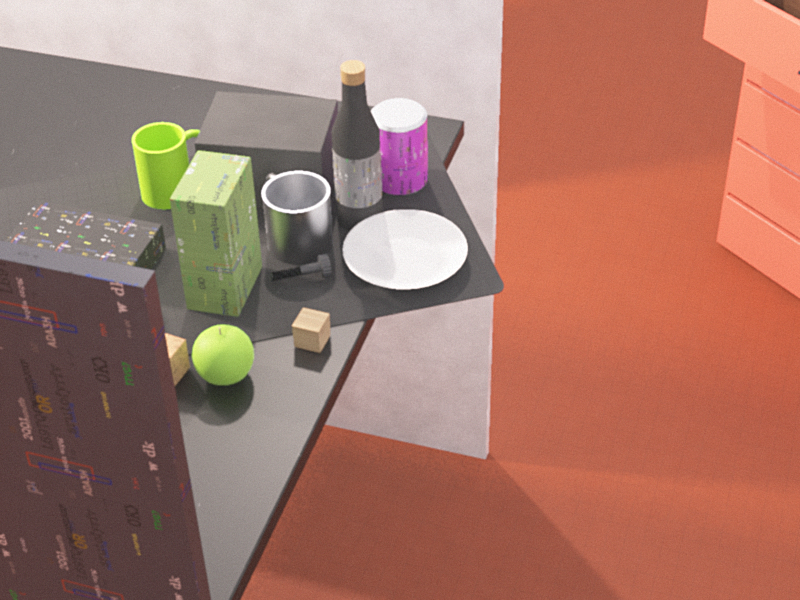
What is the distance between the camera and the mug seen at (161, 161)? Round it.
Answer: 1.9 m
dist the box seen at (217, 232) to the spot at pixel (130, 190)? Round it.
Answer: 0.3 m
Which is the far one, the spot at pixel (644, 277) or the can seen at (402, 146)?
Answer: the spot at pixel (644, 277)
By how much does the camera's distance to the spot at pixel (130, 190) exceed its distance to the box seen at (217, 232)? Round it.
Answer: 0.3 m
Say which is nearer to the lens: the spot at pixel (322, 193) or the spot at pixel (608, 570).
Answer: the spot at pixel (322, 193)
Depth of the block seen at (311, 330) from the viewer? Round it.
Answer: 1.7 m
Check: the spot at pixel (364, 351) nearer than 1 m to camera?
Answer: nope
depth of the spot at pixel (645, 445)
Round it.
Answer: 2.7 m
